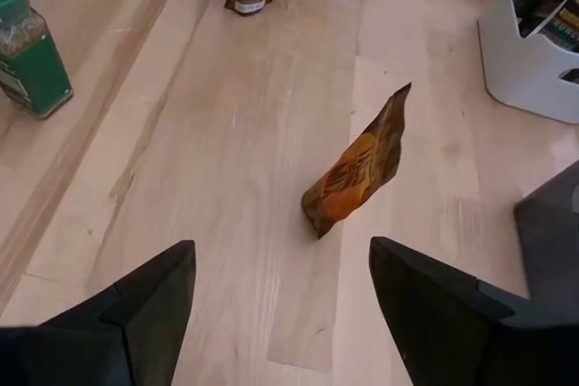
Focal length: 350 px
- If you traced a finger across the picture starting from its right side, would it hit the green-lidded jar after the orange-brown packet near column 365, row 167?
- yes
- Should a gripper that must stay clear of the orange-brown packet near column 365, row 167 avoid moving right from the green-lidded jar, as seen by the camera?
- yes
